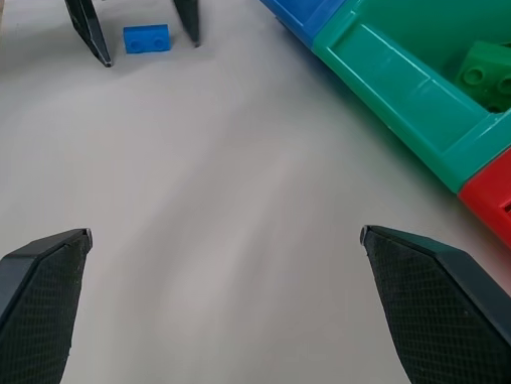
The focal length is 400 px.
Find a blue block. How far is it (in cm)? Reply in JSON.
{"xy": [142, 37], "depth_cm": 27.6}
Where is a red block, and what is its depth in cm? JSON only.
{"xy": [500, 194], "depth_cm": 14.0}
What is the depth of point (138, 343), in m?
0.144
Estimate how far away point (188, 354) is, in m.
0.140
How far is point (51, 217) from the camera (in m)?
0.185
